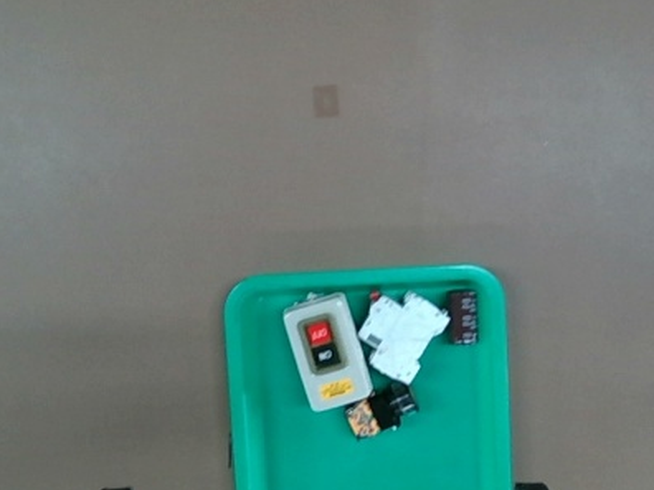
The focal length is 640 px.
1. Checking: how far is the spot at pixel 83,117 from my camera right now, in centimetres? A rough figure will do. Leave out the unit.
63
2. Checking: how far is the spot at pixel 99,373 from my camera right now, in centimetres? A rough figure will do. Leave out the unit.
64
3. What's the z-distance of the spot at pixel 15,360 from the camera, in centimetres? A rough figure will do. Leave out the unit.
64
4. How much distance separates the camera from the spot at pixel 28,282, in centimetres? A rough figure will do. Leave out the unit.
64
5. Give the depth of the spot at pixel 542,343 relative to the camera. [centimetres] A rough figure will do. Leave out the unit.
62
